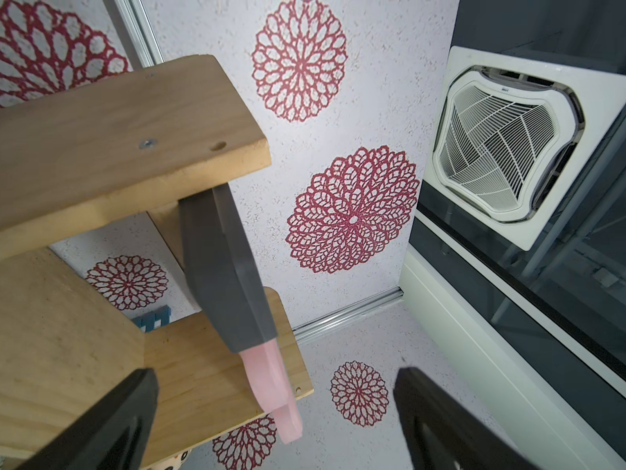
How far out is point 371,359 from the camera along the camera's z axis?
902mm

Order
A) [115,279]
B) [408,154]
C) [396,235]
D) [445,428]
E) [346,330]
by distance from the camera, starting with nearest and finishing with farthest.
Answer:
[445,428] → [115,279] → [408,154] → [396,235] → [346,330]

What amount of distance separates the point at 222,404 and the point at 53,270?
28.2 cm

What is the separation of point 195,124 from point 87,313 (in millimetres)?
333

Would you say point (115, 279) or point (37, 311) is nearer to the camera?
point (37, 311)

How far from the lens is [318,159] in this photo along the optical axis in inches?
21.91

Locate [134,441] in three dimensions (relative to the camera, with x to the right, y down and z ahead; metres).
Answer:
(-0.056, 0.061, 0.077)

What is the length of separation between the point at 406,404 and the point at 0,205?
187 millimetres

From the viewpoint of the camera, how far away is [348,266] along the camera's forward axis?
2.719ft

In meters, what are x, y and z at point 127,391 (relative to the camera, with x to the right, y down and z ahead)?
(-0.055, 0.044, 0.073)

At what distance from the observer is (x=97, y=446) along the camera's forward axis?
0.06 m

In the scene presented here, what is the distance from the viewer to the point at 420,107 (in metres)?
0.57

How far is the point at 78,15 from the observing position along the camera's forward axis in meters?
0.30

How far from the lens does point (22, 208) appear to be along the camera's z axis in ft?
0.33

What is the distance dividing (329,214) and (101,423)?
61.6 cm

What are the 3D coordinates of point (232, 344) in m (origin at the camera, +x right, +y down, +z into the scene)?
(-0.042, 0.053, 0.133)

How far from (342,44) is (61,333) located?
552mm

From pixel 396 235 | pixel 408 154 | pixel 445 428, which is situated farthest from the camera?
pixel 396 235

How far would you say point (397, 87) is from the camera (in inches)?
20.79

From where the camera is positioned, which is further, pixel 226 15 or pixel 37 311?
pixel 226 15

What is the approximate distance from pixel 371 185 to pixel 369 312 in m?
0.51

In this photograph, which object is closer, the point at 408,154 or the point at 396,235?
the point at 408,154

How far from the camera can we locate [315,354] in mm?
922
